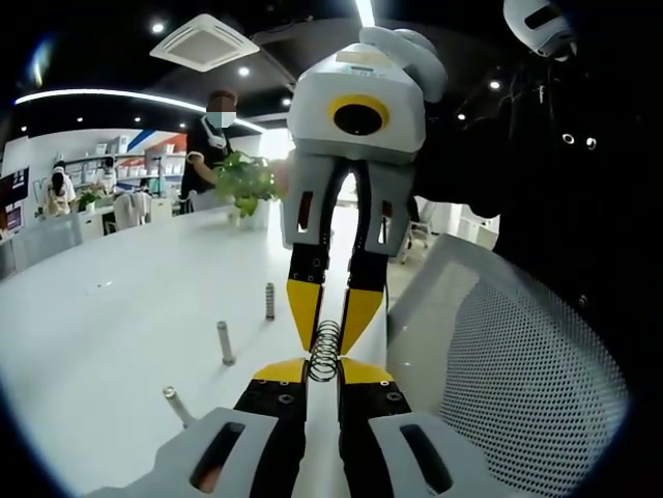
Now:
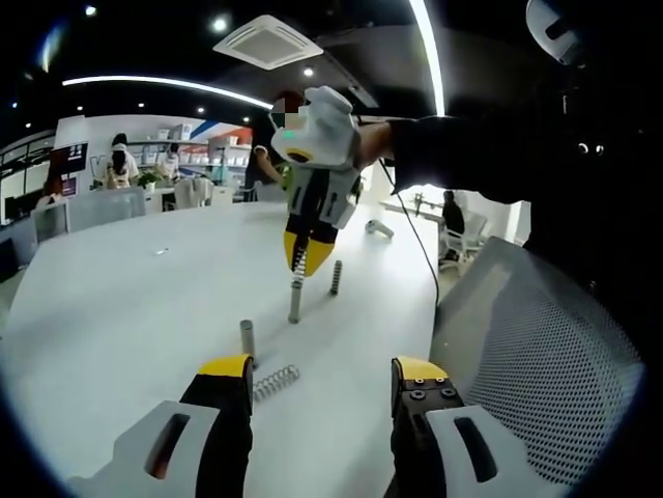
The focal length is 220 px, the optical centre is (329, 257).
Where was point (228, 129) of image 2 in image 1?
[164, 137]
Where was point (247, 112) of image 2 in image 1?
[182, 118]
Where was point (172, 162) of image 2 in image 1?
[109, 178]
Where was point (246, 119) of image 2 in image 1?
[181, 125]
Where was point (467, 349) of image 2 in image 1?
[430, 367]
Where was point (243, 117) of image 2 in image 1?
[179, 123]
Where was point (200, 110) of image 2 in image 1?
[137, 119]
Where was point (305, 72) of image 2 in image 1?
[240, 71]
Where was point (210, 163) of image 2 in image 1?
[148, 175]
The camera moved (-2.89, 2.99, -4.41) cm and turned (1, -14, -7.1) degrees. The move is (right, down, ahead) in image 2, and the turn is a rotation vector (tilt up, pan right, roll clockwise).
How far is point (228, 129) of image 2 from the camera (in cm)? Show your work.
Same point in image 1: (164, 137)
Lens distortion: too large to triangulate
Depth ≈ 384.1 cm
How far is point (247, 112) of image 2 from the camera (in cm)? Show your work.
Same point in image 1: (182, 118)
Lens distortion: too large to triangulate
Depth ≈ 383.5 cm
